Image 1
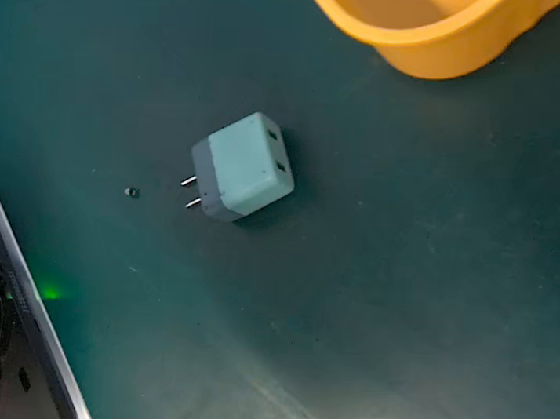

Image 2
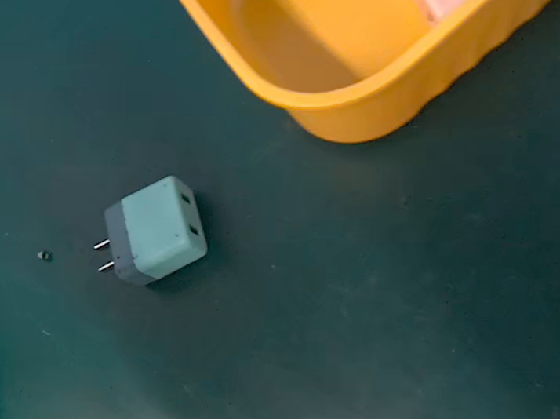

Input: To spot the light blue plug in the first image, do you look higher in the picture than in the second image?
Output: yes
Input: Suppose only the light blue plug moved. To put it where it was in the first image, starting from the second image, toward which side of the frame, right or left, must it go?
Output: right
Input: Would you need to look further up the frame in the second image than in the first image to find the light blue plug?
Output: no
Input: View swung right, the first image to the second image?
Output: yes
